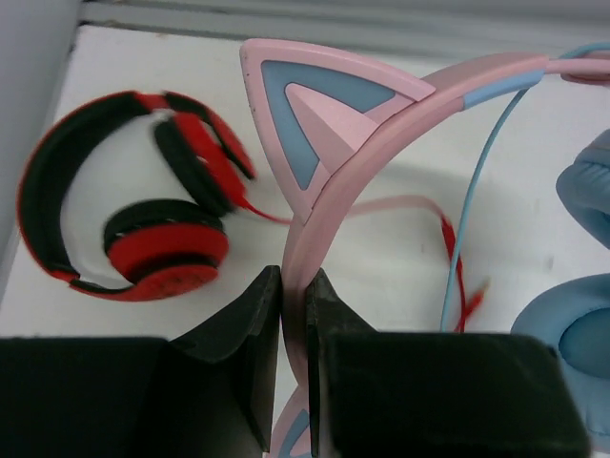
Of the pair the point at (402, 327) and the red-and-black headphones at (167, 251), the one farther out is the point at (402, 327).
Comparing the point at (60, 224) and the point at (489, 363), the more distant object is the point at (60, 224).
The vector from the point at (60, 224) to the red-and-black headphones at (167, 251) has a length of 15.4 cm.
The 3D distance between the point at (205, 181) and the point at (472, 326) comes to 23.0 cm.
Along the optical axis, the point at (241, 107) is offset behind the point at (472, 326) by 5.3 cm.
